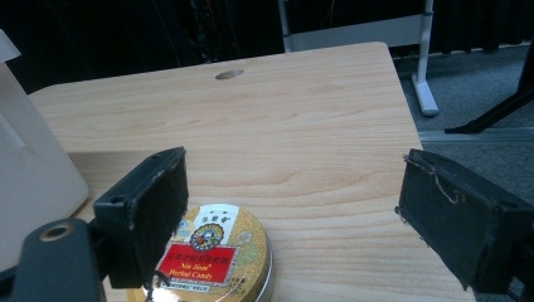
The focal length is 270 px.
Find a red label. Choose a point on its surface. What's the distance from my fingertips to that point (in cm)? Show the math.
Where the fingertips would meet: pixel (288, 166), depth ≈ 11.2 cm
Red label: pixel (188, 264), depth ≈ 13.2 cm
Forward = object depth − fingertip depth = 13.2 − 11.2 = 2.0 cm
Right of the fingertips ≈ -4.7 cm
Down from the fingertips ≈ 4.9 cm
Total distance = √(forward² + right² + down²) = √(2.0² + (-4.7)² + 4.9²) = 7.1 cm
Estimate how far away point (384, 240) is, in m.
0.15
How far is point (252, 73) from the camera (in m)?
0.45
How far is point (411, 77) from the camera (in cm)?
178.9
